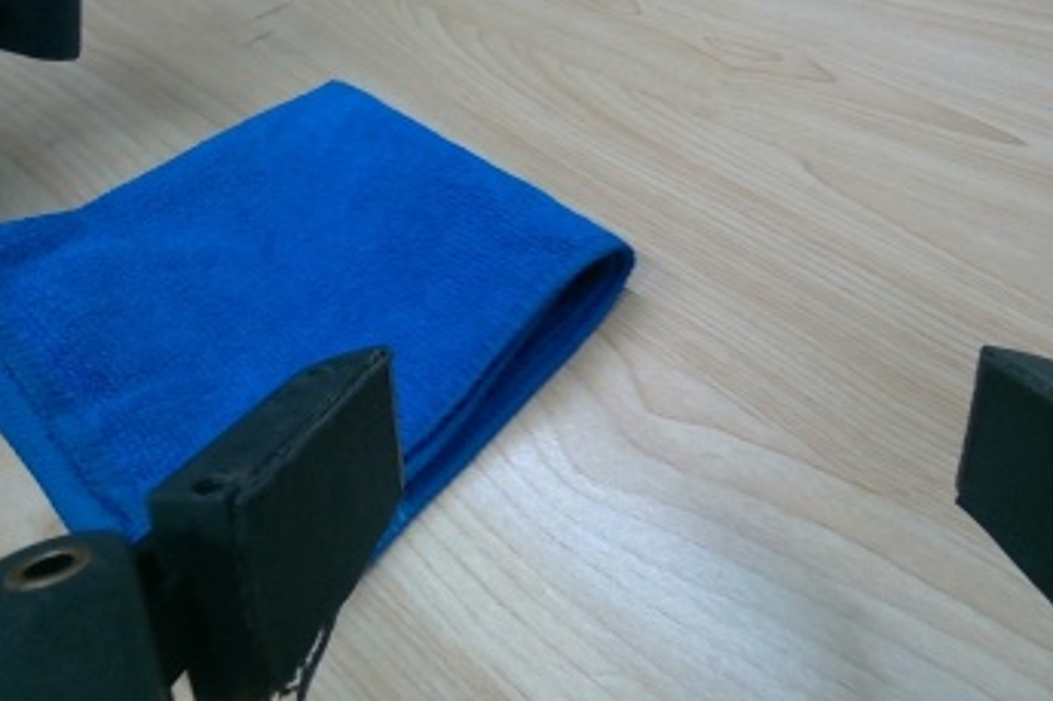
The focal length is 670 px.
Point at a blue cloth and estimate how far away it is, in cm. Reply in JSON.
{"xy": [326, 237], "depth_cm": 20.3}
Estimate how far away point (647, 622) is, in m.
0.145
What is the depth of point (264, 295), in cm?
19.3
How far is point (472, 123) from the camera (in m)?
0.263
